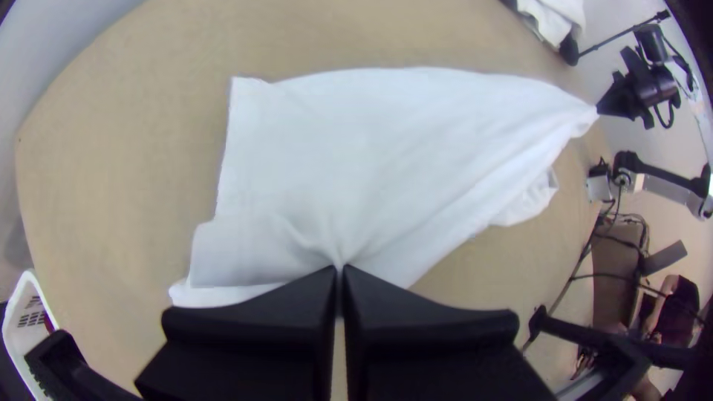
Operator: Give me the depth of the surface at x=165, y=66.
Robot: That's 0.211 m.
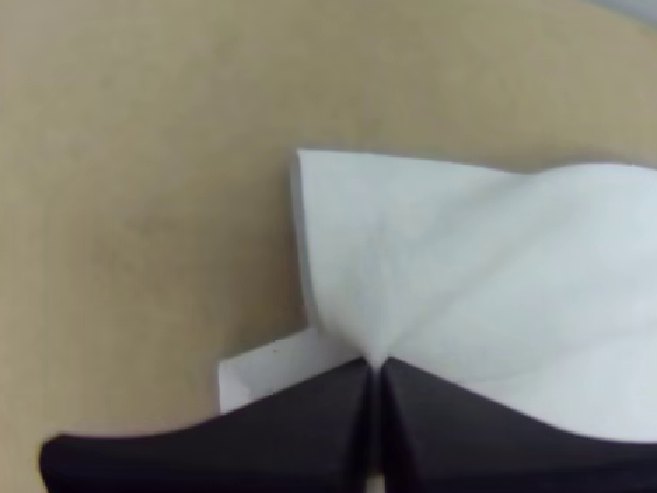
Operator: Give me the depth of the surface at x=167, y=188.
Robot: That's 0.156 m.
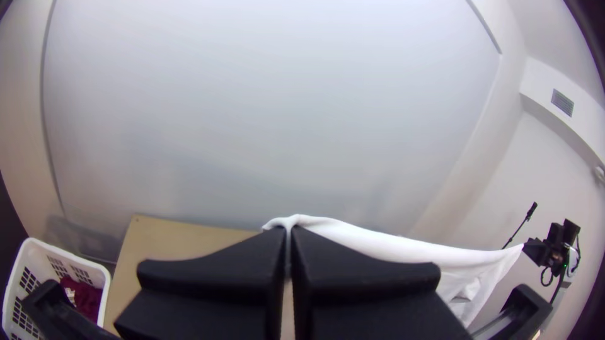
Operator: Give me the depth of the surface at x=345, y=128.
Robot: That's 0.670 m.
